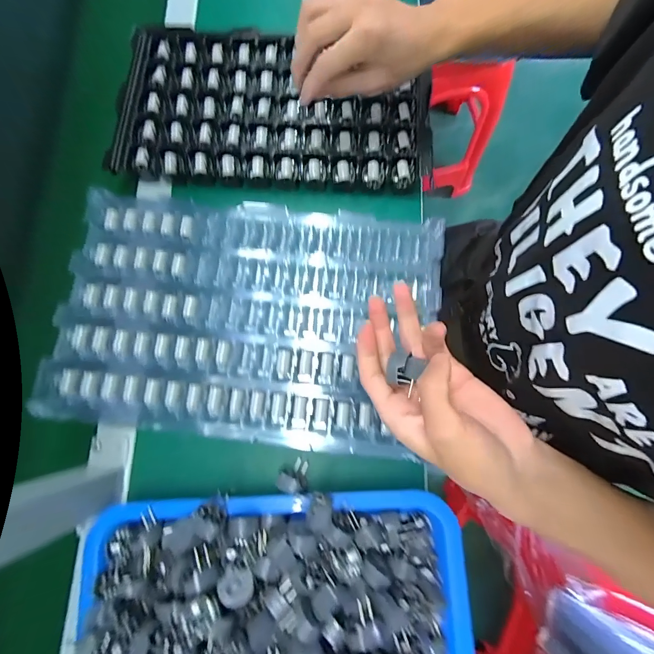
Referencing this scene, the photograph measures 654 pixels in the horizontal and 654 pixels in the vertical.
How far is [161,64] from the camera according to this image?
407 millimetres

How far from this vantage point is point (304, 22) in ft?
0.973

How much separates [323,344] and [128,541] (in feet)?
0.790

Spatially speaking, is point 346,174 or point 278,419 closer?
point 278,419

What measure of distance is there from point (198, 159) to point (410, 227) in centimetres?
25.1

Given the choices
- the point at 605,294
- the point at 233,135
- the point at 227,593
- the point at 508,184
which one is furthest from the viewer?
the point at 508,184

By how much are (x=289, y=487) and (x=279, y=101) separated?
0.423 metres

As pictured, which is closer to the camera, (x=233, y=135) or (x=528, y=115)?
(x=233, y=135)

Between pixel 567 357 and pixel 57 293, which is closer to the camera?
pixel 567 357

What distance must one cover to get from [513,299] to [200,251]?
0.963 ft

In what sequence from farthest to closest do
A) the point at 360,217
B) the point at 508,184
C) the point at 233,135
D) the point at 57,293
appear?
the point at 508,184 → the point at 57,293 → the point at 233,135 → the point at 360,217

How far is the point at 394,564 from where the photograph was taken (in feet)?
1.001

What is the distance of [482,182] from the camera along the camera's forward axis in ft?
4.214

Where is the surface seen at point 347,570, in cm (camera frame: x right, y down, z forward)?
(1.7, 20.2, 28.2)

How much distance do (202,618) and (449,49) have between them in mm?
520

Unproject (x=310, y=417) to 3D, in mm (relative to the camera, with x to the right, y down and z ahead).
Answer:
(-15, 83, 313)

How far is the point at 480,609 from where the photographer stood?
116.7 cm

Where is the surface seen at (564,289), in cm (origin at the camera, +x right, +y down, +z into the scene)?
(14.7, -2.3, 20.9)

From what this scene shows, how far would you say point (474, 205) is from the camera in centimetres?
132.1

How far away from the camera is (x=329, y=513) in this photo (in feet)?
0.941

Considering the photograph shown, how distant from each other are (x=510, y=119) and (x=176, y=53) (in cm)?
116.0

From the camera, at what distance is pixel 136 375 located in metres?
0.315

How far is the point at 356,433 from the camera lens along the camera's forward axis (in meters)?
0.308
